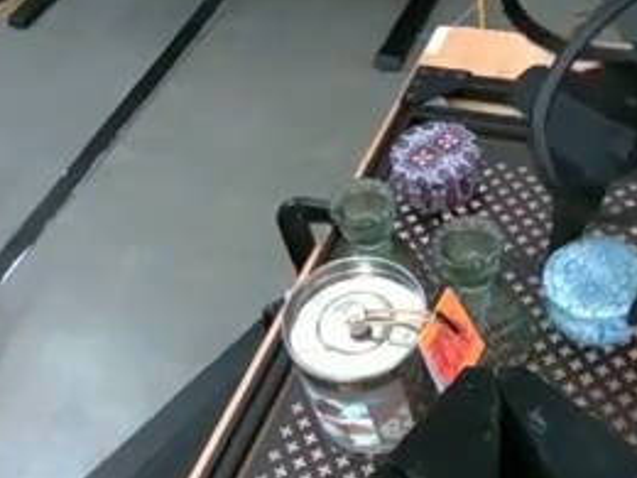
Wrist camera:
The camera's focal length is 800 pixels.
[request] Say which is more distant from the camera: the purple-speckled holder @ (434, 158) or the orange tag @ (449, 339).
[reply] purple-speckled holder
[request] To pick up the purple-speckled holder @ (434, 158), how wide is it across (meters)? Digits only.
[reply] 0.061
